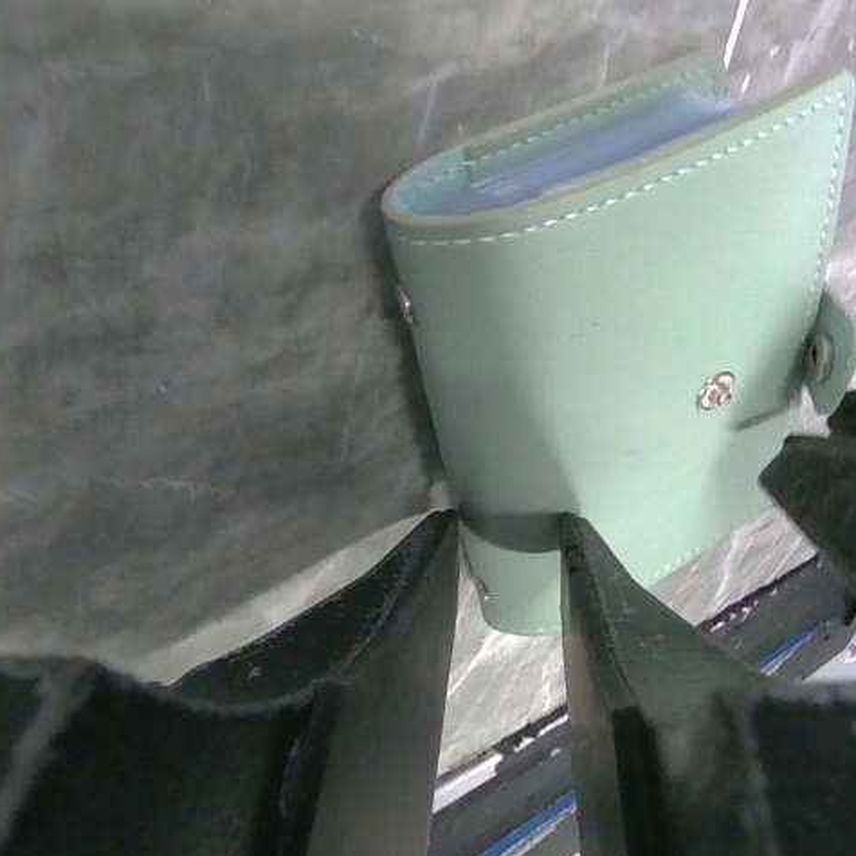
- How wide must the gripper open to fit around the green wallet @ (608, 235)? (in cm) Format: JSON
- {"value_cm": 7.6}
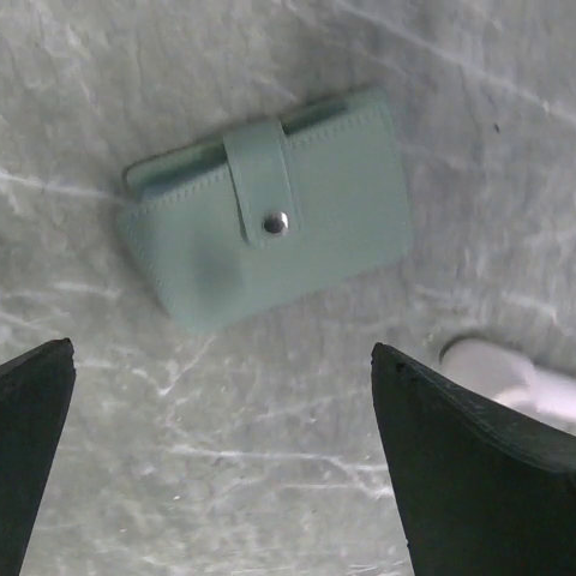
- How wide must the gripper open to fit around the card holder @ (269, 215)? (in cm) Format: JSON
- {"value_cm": 7.4}
